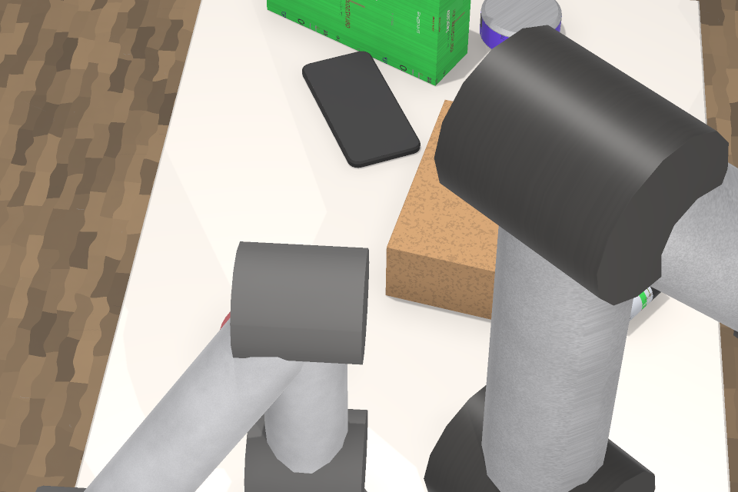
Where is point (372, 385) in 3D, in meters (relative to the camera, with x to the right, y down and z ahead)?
(0.003, 0.122, 1.414)

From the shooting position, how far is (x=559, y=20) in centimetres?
169.6

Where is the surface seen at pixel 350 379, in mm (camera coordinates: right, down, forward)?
(-16, 117, 1418)

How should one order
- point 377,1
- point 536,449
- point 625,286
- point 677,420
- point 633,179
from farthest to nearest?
point 377,1, point 677,420, point 536,449, point 625,286, point 633,179

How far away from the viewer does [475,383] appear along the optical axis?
1.416 m

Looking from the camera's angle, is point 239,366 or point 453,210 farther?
point 453,210

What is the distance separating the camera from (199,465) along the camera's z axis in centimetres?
112.5

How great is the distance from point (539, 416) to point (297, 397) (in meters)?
0.190

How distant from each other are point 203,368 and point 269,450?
0.115m

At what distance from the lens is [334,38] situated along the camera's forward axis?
1718 mm

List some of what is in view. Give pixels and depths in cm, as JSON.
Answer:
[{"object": "phone", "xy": [360, 109], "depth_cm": 163.8}]

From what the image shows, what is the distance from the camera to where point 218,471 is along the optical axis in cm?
135.3

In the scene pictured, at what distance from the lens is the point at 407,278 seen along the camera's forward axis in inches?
57.34

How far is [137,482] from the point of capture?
1133 millimetres

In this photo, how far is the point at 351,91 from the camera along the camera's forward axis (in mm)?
1657

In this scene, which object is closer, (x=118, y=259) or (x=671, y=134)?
(x=671, y=134)

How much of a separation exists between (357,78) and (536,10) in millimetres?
206

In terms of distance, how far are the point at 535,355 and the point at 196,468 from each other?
284mm
